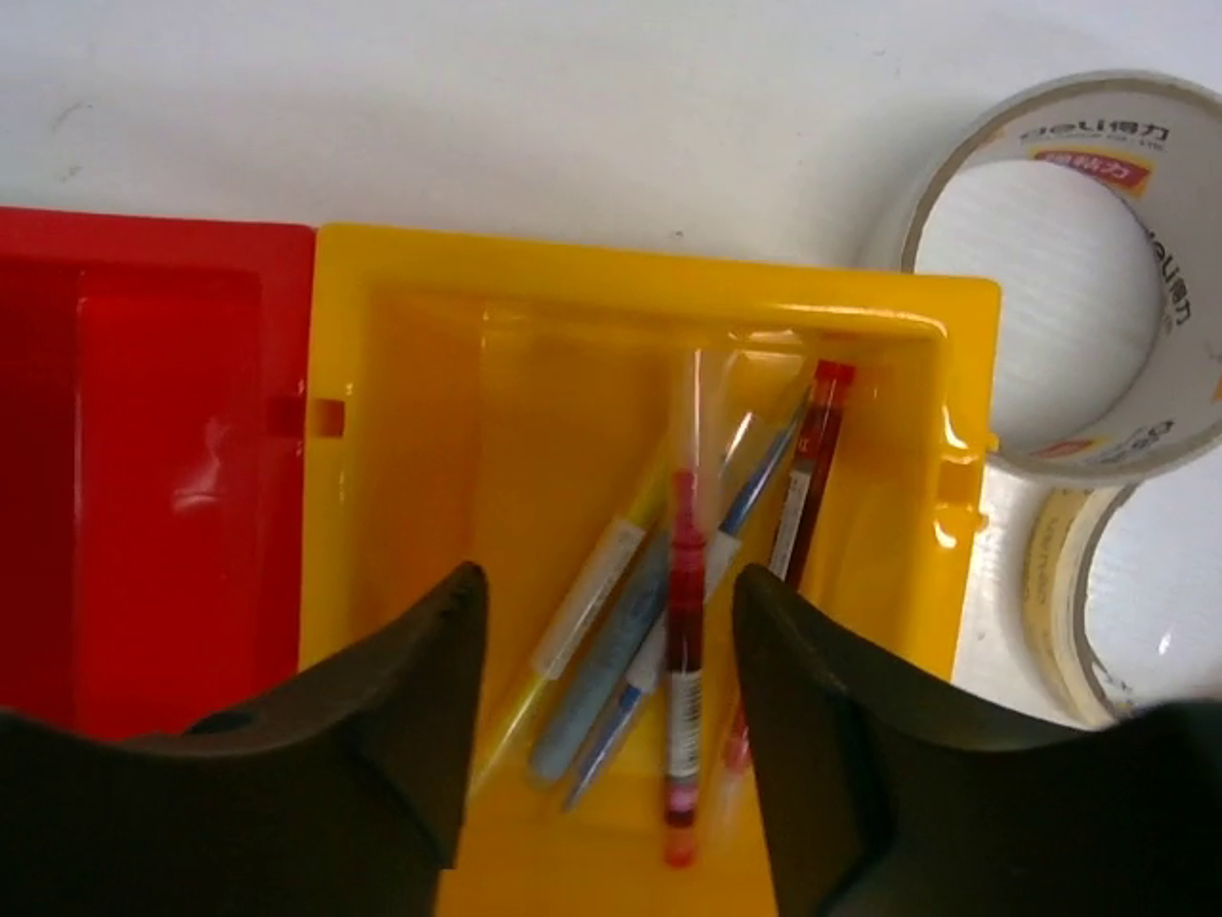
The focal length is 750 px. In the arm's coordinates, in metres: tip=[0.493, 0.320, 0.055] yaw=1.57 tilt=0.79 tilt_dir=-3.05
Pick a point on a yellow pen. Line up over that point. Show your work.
Yellow pen: at (617, 545)
Where the gripper would land: (631, 539)
Error right in the picture ≈ -0.004 m
Error up in the picture ≈ -0.002 m
Picture right, in the arm's axes = (cos(yaw), sin(yaw)) = (cos(1.57), sin(1.57)) = (0.001, 1.000)
Picture up, in the arm's axes = (-sin(yaw), cos(yaw)) = (-1.000, 0.001)
Move = error right · picture right + error up · picture up = -0.004 · (0.001, 1.000) + (-0.002) · (-1.000, 0.001) = (0.002, -0.004) m
Goal = tip + move = (0.493, 0.320) + (0.002, -0.004) = (0.495, 0.316) m
Length of the move = √(0.002² + (-0.004)²) = 0.004 m
Lined up before the move (within 0.02 m)? 0.004 < 0.02, so yes
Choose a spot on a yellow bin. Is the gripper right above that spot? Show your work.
Yellow bin: at (489, 377)
Where the gripper would land: (631, 539)
Error right in the picture ≈ -0.038 m
Error up in the picture ≈ 0.044 m
Picture right, in the arm's axes = (cos(yaw), sin(yaw)) = (cos(1.57), sin(1.57)) = (0.001, 1.000)
Picture up, in the arm's axes = (-sin(yaw), cos(yaw)) = (-1.000, 0.001)
Move = error right · picture right + error up · picture up = -0.038 · (0.001, 1.000) + 0.044 · (-1.000, 0.001) = (-0.044, -0.038) m
Goal = tip + move = (0.493, 0.320) + (-0.044, -0.038) = (0.449, 0.282) m
Length of the move = √((-0.044)² + (-0.038)²) = 0.058 m
Lined up (within 0.02 m)? 0.058 ≥ 0.02, so no
